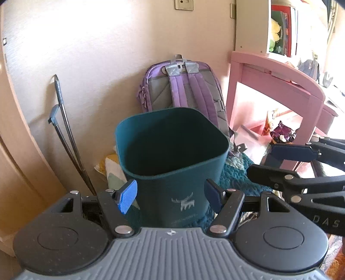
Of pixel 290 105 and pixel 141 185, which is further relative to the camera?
pixel 290 105

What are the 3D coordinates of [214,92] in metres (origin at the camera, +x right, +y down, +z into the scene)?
(0.177, -0.207, 0.608)

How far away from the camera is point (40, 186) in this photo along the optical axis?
51.0cm

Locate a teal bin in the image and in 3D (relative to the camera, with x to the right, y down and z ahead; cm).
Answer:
(183, 179), at (2.2, 6.1, 27.2)

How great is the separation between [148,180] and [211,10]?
2.403ft

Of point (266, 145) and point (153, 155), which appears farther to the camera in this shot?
point (266, 145)

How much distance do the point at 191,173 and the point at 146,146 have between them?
23.6 cm

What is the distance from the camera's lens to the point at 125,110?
2.117ft

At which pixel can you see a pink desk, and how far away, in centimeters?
[269,71], 53.1 centimeters

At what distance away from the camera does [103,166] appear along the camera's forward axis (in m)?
0.708

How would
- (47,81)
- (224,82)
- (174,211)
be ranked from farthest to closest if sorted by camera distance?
(224,82), (47,81), (174,211)

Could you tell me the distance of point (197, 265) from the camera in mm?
41

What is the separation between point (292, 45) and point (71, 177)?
4.255 feet

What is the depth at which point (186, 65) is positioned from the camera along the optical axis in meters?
0.566

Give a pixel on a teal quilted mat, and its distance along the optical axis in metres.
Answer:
[235, 172], 0.611 metres

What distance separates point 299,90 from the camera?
42.3 cm

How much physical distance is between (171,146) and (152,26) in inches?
18.06

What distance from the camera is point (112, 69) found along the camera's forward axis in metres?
0.527

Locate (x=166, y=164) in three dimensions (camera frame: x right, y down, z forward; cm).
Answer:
(-1.3, 7.0, 54.0)

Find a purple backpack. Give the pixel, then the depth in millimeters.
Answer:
(183,90), 563 millimeters

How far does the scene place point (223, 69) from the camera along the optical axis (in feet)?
2.372
